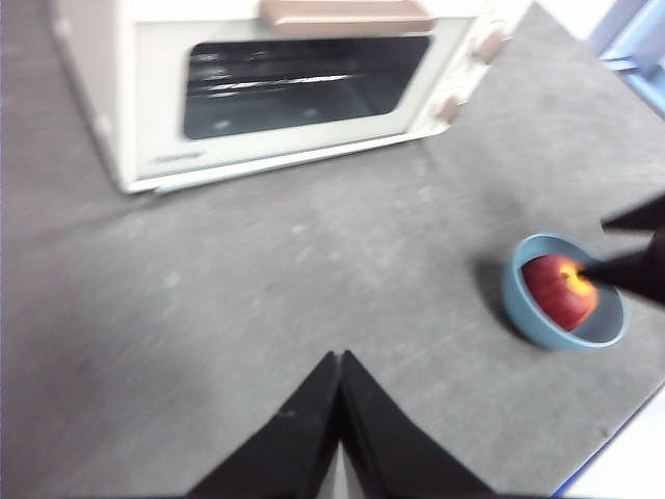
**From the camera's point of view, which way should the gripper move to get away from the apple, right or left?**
Left.

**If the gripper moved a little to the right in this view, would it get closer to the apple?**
Yes.

